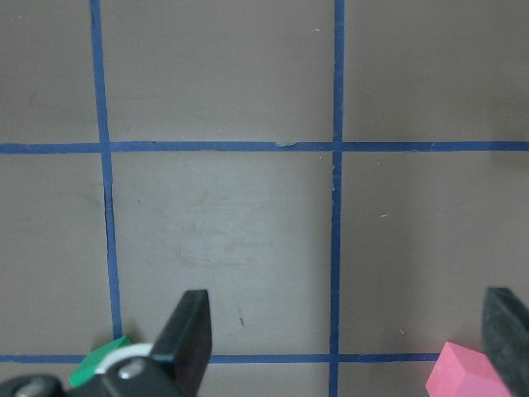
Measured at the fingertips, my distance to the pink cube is 361 millimeters.
